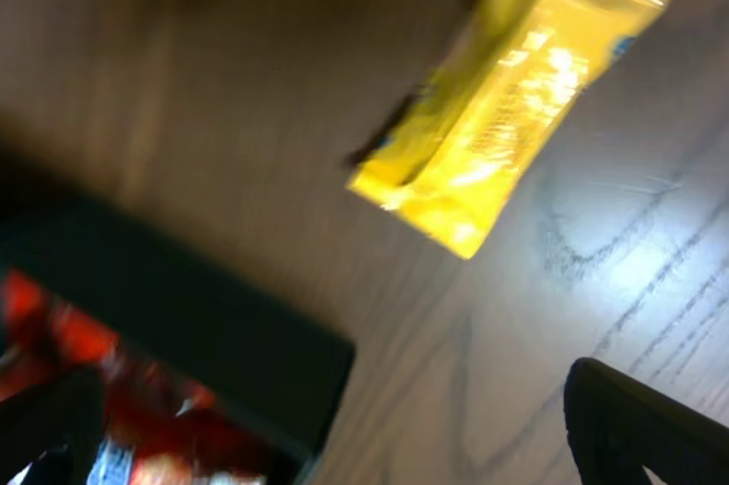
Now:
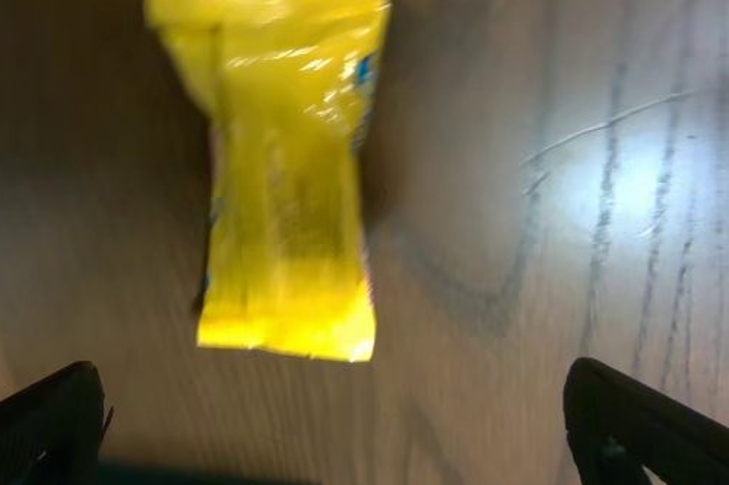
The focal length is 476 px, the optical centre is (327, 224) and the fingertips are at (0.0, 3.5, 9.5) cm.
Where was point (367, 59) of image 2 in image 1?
[628, 39]
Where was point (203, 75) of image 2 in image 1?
out of view
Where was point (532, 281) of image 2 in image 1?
[616, 259]
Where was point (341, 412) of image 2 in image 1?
[411, 291]
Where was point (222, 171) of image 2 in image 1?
[456, 65]
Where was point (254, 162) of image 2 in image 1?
[506, 70]
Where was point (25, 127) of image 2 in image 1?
out of view
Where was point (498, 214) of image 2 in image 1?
[625, 198]
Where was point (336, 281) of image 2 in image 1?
[491, 187]
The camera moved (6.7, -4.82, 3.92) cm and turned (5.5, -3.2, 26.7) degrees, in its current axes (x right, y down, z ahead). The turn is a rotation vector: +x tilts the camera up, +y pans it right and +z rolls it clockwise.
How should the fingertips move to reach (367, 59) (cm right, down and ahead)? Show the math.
In image 1: (628, 39)
Lens distortion: small
With the camera's turn undone = (628, 39) rotated by (-5.5, 3.2, -26.7) degrees = (546, -35)
Disparity in x = 546 - 367 = 179 px
Pixels from centre = 546 - 327 = 219 px
Depth = (focal length * move right - pixels from centre * move ahead) / disparity = (476 * 6.7 - 219 * 3.92) / 179 = (3189.2 - 858.48) / 179 = 2330.72 / 179 = 13.0 cm
Right of the camera = (x - centre x) * depth / focal length = (367 - 327) * 13.0 / 476 = 1.1 cm
Down from the camera = (y - centre y) * depth / focal length = (59 - 224) * 13.0 / 476 = -4.5 cm
From the fingertips = (right, down, depth) - fingertips = (1.1, -4.5, 13.0) - (0.0, 3.5, 9.5) = (1.1, -8.0, 3.5) cm
Between the fingers? no
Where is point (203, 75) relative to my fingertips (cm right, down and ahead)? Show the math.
In image 1: out of view, so can't triangulate
Depth by eye: about 13.2 cm
Right of the camera = (x - centre x) * depth / focal length = (203 - 327) * 13.2 / 476 = -3.4 cm
Down from the camera = (y - centre y) * depth / focal length = (75 - 224) * 13.2 / 476 = -4.1 cm
From the fingertips = (right, down, depth) - fingertips = (-3.4, -4.1, 13.2) - (0.0, 3.5, 9.5) = (-3.4, -7.6, 3.7) cm
Between the fingers? no
